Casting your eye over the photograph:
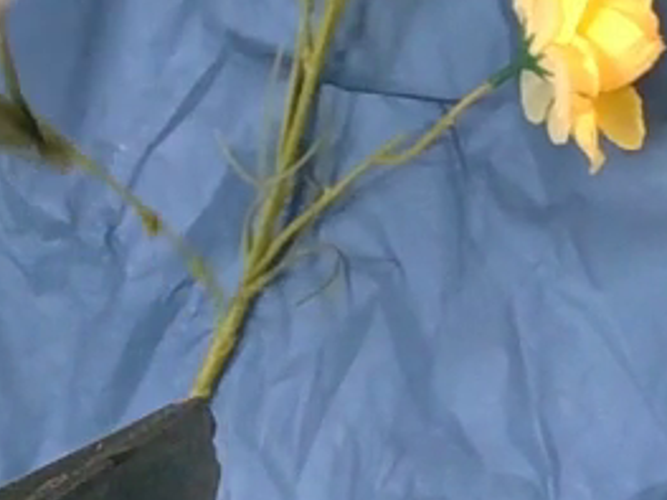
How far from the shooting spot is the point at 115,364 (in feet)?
1.50

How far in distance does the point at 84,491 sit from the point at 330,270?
278mm

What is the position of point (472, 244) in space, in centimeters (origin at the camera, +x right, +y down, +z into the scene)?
(4.6, -0.2, 35.9)

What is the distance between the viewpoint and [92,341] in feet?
1.51

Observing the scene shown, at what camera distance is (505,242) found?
0.35m

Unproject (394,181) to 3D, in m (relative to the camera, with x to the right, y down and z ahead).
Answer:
(0.022, -0.023, 0.377)

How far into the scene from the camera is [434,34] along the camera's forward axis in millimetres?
366

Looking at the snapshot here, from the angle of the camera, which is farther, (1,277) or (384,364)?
(1,277)

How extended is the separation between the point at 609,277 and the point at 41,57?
236 mm

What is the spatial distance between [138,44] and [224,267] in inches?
3.63

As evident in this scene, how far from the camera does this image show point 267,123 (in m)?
0.41

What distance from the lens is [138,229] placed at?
0.44 meters

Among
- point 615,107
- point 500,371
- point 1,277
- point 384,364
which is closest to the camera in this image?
point 615,107

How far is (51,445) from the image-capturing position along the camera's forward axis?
1.572 feet

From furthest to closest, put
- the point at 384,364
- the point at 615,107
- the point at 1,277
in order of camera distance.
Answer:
the point at 1,277, the point at 384,364, the point at 615,107

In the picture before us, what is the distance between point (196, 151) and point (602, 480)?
0.19m

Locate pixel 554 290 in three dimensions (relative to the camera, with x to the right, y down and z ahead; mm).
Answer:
(70, 13, 342)

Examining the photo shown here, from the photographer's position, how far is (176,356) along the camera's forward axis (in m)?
0.44

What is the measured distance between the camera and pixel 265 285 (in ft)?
1.35

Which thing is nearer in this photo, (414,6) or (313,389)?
(414,6)

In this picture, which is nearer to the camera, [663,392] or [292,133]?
[663,392]

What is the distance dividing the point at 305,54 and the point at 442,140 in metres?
0.06

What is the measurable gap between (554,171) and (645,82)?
0.04 metres
